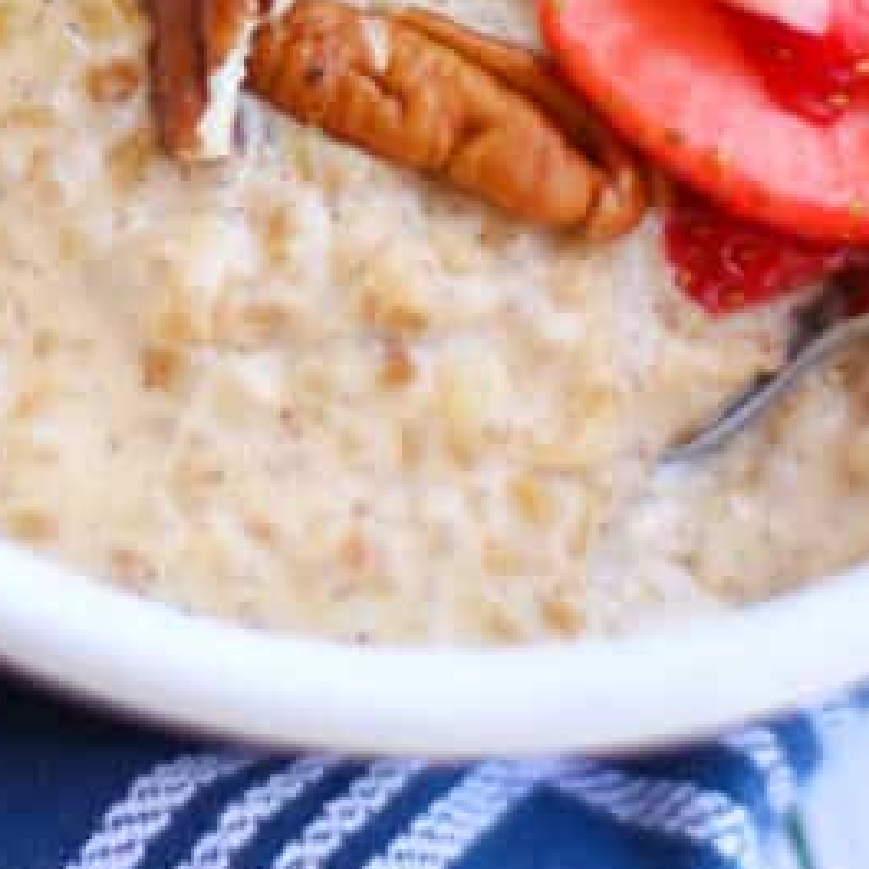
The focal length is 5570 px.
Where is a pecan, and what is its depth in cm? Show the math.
Location: (452, 113)
Edges: (261, 31), (646, 199)
Size in the image = √((646 − 261)² + (199 − 31)²) = 420 px
True size ≈ 2.7 cm
Depth = focal length × true size ÷ size in the image = 5570 × 2.7 ÷ 420 = 35.8 cm
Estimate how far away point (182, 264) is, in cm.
35.1
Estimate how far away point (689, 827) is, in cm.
37.6
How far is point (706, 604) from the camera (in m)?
0.35
